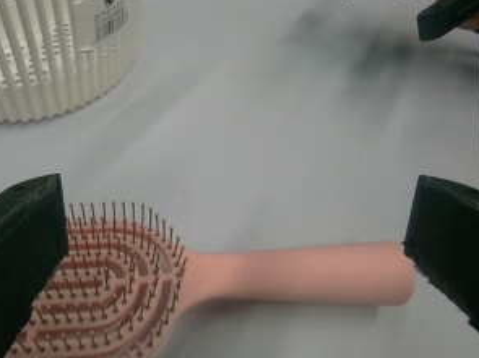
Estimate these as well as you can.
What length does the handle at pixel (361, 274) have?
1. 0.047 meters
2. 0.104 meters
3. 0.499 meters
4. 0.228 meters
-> 2.
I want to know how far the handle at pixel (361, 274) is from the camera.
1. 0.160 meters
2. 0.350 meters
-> 1.
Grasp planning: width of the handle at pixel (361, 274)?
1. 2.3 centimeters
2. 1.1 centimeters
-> 1.
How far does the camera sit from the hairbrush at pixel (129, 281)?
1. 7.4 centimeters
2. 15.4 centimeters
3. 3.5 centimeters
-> 2.
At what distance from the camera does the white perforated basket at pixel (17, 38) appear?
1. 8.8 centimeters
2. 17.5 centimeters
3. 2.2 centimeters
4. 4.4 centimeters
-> 2.
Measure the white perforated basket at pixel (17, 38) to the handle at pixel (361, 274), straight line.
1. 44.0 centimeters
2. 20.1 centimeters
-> 2.
